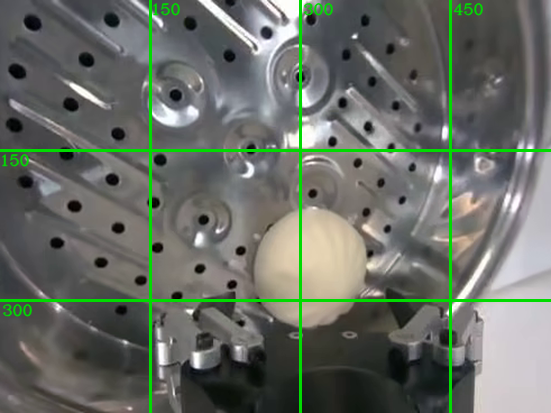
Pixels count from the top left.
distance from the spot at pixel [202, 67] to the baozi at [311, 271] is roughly one hundred thirty-six millimetres
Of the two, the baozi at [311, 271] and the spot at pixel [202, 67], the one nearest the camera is the spot at pixel [202, 67].
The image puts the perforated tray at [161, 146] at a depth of two hundred eight millimetres.
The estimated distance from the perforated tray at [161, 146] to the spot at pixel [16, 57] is seventy-three millimetres.
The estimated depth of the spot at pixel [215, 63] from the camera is two hundred three millimetres.
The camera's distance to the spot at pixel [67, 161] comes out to one hundred ninety-seven millimetres.
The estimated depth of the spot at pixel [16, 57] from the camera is one hundred seventy-seven millimetres.
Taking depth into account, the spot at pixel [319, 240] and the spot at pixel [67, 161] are one hundred forty-two millimetres apart.
